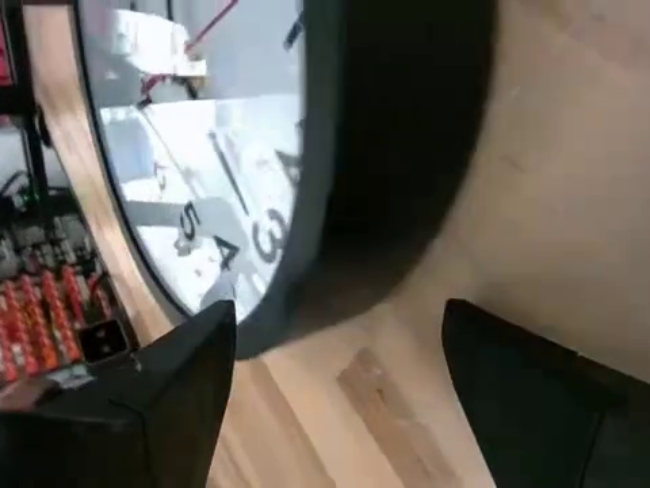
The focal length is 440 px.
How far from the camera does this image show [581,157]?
8.3 cm

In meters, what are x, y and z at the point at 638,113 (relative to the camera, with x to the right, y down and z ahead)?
(0.052, -0.022, 0.075)

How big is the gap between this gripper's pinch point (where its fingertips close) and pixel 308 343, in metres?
0.070

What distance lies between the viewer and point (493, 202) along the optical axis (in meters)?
0.099

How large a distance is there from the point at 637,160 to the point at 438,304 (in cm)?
5.7

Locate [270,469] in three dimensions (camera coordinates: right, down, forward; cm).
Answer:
(-3.0, 12.3, 23.8)

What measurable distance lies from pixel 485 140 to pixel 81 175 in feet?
1.632

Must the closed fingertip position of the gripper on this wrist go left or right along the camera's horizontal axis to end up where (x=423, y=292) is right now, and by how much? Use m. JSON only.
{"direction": "right", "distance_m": 0.023}

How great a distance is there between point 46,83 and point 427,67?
1.986 ft

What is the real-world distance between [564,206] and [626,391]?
3.6 cm

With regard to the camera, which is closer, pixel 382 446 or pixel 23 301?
pixel 382 446

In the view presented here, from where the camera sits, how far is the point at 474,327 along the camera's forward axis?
3.57 inches

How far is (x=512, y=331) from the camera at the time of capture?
88mm

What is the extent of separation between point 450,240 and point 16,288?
4.009 metres

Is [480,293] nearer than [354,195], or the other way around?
[354,195]

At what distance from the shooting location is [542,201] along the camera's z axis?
0.091 metres

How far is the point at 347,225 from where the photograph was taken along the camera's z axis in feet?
0.300

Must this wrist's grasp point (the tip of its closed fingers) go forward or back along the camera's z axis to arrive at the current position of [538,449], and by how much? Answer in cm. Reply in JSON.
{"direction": "back", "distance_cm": 3.7}

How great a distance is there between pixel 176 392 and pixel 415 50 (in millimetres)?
70

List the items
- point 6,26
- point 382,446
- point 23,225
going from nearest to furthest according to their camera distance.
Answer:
point 382,446 → point 6,26 → point 23,225

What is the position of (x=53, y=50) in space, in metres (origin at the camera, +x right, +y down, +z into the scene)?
(-0.294, -0.209, 0.456)

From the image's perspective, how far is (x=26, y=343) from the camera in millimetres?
3047

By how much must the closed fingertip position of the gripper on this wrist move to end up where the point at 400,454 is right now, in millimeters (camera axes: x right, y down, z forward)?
(21, 51, 37)

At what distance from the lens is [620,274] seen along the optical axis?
0.083 metres

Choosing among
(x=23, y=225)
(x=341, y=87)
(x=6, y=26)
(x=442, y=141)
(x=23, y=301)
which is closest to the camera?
(x=341, y=87)

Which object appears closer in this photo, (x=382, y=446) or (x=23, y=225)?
(x=382, y=446)

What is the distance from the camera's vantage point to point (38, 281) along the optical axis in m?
3.382
